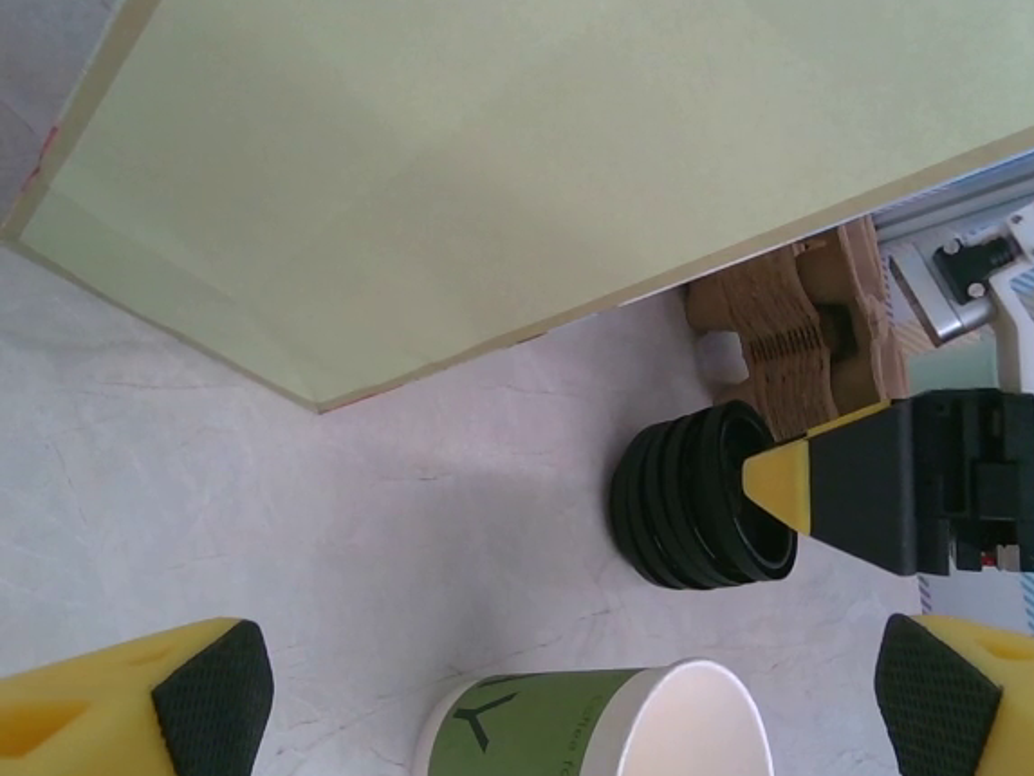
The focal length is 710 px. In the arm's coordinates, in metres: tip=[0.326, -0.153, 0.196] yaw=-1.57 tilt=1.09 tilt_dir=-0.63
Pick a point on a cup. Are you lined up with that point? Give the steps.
Cup: at (659, 740)
Going straight down, the gripper lands at: (115, 647)
Offset right in the image ≈ 0.166 m
Offset up in the image ≈ -0.035 m
Image right, in the arm's axes = (cos(yaw), sin(yaw)) = (cos(-1.57), sin(-1.57)) = (0.001, -1.000)
Image up, in the arm's axes = (-sin(yaw), cos(yaw)) = (1.000, 0.001)
Move = offset right × image right + offset up × image up = 0.166 × (0.001, -1.000) + (-0.035) × (1.000, 0.001) = (-0.035, -0.166) m
New position = tip + move = (0.326, -0.153) + (-0.035, -0.166) = (0.291, -0.319) m
Distance to move = √((-0.035)² + (-0.166)²) = 0.170 m
Lined up (within 0.02 m)? 0.170 ≥ 0.02, so no
